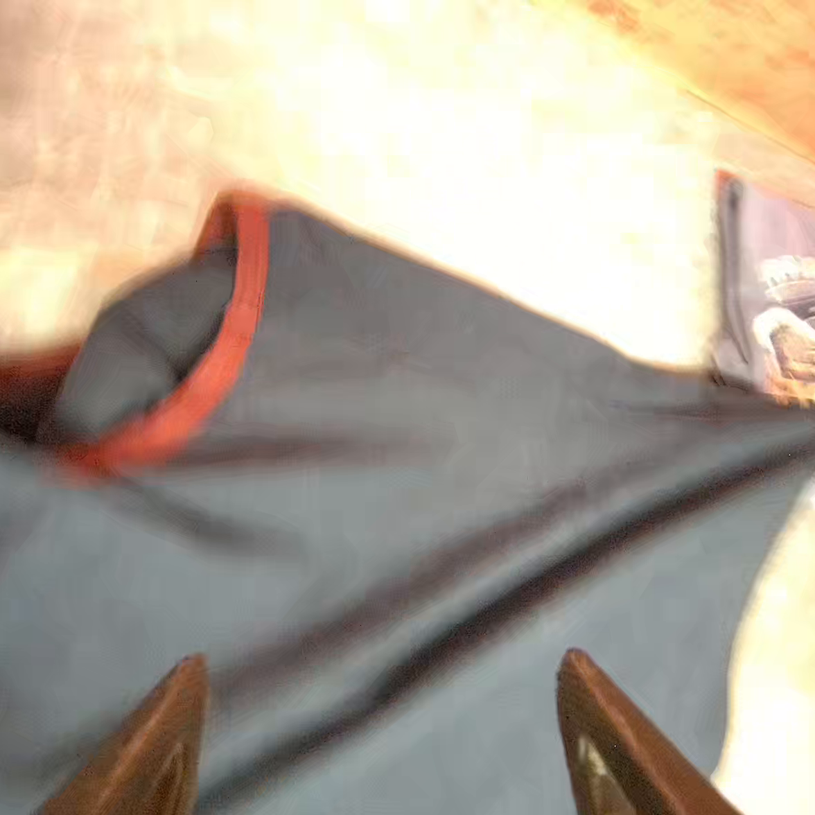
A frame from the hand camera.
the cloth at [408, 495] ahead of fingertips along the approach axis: 17.7 cm
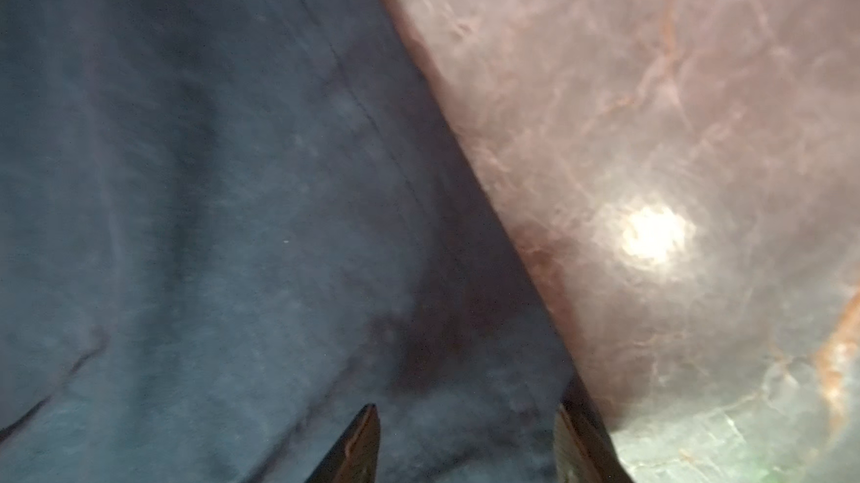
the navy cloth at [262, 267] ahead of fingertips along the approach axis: 2.2 cm
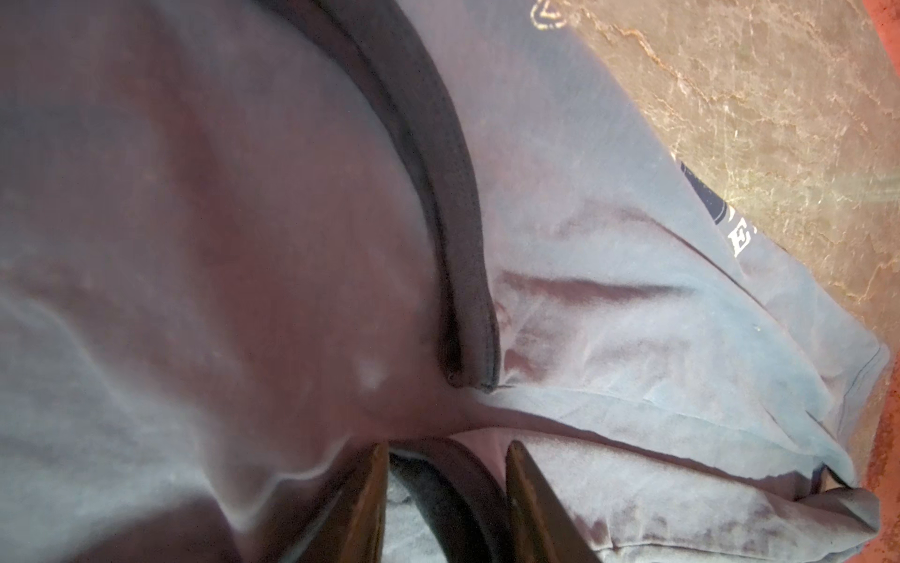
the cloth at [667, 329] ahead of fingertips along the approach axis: 7.3 cm
